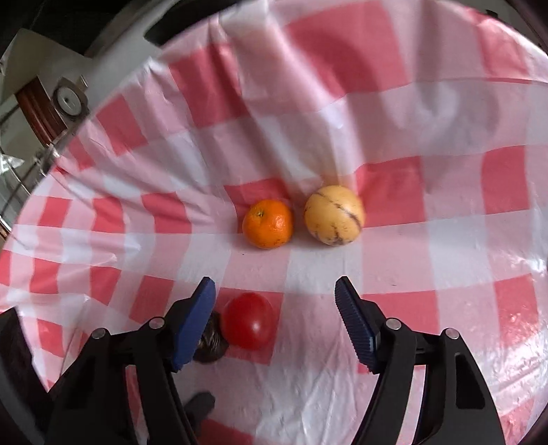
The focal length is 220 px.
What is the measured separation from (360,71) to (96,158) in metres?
0.271

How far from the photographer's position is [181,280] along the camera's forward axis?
19.3 centimetres

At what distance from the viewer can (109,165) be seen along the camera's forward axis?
0.615 feet

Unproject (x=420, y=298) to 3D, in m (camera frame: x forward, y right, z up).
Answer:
(0.117, 0.101, -0.052)

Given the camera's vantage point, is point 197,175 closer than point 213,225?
Yes

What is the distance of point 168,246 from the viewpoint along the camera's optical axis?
229mm

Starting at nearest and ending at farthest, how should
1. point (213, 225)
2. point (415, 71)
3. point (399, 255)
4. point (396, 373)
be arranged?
point (396, 373), point (415, 71), point (399, 255), point (213, 225)

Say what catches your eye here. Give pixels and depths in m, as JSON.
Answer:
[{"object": "dark brown wrinkled fruit", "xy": [212, 342], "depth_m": 0.127}, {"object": "red tomato", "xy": [249, 325], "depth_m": 0.118}, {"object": "orange mandarin", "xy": [267, 223], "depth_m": 0.165}, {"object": "pale yellow round fruit", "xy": [334, 215], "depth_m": 0.140}]

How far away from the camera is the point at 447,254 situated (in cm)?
12.5

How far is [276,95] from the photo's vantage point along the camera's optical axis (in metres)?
0.106

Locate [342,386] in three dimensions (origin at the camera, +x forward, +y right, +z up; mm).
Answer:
(99, 42, -101)

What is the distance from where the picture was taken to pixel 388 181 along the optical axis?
149mm

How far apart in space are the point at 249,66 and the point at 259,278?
151 mm

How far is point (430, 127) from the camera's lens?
10.3 cm

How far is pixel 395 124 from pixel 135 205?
0.906ft

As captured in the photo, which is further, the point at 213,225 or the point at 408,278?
the point at 213,225

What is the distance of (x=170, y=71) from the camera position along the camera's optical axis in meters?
0.105

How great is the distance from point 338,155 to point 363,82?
0.053 metres
